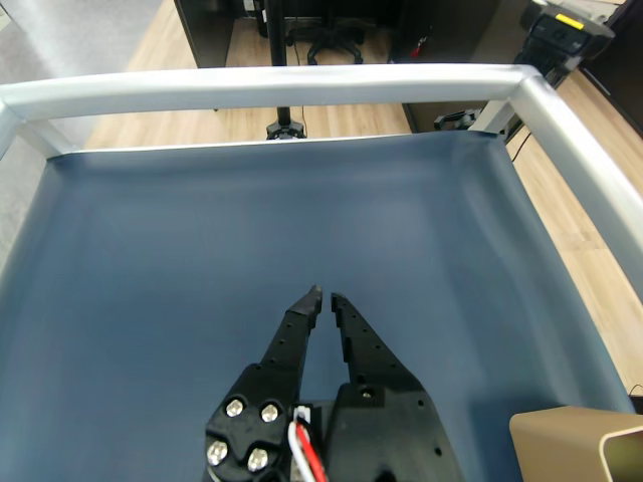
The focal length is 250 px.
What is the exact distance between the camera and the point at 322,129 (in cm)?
125.3

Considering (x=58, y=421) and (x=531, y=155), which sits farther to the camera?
(x=531, y=155)

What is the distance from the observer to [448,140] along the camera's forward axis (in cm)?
41.2

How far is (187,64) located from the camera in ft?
4.884

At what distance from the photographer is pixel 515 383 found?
0.239 meters

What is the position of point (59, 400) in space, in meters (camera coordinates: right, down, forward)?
(-0.235, 0.147, 0.222)

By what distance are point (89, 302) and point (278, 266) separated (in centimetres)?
21.5

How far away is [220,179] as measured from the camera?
388mm

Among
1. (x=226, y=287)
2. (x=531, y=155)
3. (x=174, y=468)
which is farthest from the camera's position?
(x=531, y=155)

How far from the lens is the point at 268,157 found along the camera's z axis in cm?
40.4

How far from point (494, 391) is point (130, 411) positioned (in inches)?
13.43

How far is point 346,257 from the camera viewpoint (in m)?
0.322

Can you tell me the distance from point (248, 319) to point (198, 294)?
69 millimetres

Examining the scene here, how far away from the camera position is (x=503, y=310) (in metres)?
0.278

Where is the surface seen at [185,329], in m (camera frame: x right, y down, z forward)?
(-0.138, 0.095, 0.265)

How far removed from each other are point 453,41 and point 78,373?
1.523 m

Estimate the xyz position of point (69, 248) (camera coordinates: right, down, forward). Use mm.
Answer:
(-317, 10, 317)

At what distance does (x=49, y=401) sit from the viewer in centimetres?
22.1

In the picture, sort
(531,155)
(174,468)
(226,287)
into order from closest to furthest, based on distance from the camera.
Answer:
(174,468) → (226,287) → (531,155)

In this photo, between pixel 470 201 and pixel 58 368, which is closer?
pixel 58 368

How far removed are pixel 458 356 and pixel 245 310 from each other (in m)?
0.231

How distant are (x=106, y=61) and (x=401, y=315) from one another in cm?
213.3

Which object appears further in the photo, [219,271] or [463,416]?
[219,271]
